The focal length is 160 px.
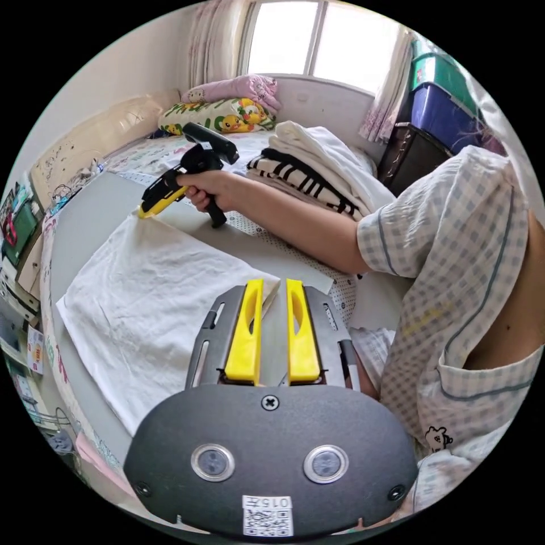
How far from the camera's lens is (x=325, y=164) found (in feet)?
0.995

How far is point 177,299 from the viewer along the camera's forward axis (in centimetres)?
20.6

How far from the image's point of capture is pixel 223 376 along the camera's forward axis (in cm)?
6.2

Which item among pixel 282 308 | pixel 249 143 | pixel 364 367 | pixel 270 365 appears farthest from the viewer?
pixel 249 143

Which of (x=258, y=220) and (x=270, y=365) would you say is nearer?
(x=270, y=365)

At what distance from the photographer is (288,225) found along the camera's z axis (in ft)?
0.861

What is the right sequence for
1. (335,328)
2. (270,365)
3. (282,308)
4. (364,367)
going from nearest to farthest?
(335,328), (270,365), (282,308), (364,367)

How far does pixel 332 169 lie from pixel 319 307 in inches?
13.94

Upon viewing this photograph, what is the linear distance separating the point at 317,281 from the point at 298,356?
0.209 meters

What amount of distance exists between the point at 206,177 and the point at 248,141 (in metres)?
0.835

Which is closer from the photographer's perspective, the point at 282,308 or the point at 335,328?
the point at 335,328

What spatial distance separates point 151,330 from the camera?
0.178 meters

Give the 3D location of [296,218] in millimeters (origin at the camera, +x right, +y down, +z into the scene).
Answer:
(38, -98, 255)

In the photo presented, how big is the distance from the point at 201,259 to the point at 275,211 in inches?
5.82

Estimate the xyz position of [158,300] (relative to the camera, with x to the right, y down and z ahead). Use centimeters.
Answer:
(-17.4, 3.5, 20.2)

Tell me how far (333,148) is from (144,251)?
21.41 inches

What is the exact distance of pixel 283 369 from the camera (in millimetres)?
187

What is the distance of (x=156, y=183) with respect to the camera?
22.4 cm

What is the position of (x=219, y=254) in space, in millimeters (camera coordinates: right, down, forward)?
(-90, -39, 253)

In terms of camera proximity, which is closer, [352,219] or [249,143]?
[352,219]

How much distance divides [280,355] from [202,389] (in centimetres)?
16.8

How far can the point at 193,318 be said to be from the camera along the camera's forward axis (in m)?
0.195

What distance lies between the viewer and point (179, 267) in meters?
0.233
